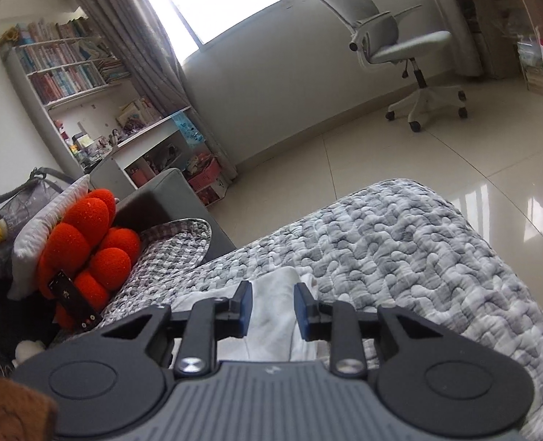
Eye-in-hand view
[request] Range to pixel (295, 3) (meters)? No need to be exact. Number only.
[reply] 1.5
[request] Is pixel (356, 326) less than 0.04 m from the camera? (yes/no)
[reply] No.
[request] What's the depth to pixel (378, 9) (meters)? No need to be exact. Number only.
[reply] 1.4
[request] From the viewpoint of this shot, is pixel (175, 224) under 1 m away? (yes/no)
[reply] Yes.
[request] What's the camera's distance to pixel (281, 120) (meters)? No need to be exact. Number only.
[reply] 2.0
[request] Give an estimate of the distance between pixel (356, 326) and pixel (315, 206). (Unit: meters) No need to be exact. Number only.
[reply] 1.2
